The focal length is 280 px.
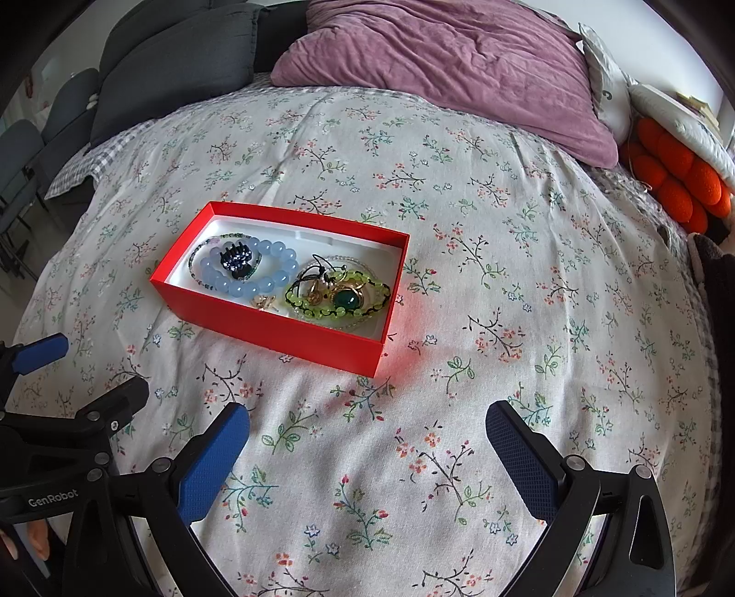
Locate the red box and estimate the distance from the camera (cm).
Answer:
(294,322), 15.6 cm

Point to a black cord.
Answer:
(317, 272)

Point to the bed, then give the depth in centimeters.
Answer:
[506,322], 22.7 centimeters

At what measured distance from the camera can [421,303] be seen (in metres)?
0.233

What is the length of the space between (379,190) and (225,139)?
0.862ft

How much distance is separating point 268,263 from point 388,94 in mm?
420

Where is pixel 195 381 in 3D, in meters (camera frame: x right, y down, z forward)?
(-0.134, 0.045, 0.186)

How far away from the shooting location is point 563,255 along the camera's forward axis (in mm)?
264

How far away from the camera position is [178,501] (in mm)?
48

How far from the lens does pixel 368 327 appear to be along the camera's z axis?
175mm

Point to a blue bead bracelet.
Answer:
(276, 276)

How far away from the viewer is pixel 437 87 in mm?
407

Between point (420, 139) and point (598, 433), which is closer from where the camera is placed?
point (598, 433)

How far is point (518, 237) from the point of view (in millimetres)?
271

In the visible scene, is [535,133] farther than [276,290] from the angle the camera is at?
Yes

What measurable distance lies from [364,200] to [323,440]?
0.235 metres

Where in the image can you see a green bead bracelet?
[319, 313]

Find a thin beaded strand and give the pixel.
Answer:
[198,264]

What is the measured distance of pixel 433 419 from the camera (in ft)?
0.594

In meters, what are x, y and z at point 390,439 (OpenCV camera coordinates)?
(0.014, 0.077, 0.175)

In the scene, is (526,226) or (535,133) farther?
(535,133)

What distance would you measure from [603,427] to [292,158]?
447 millimetres

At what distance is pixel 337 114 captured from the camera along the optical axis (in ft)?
1.078
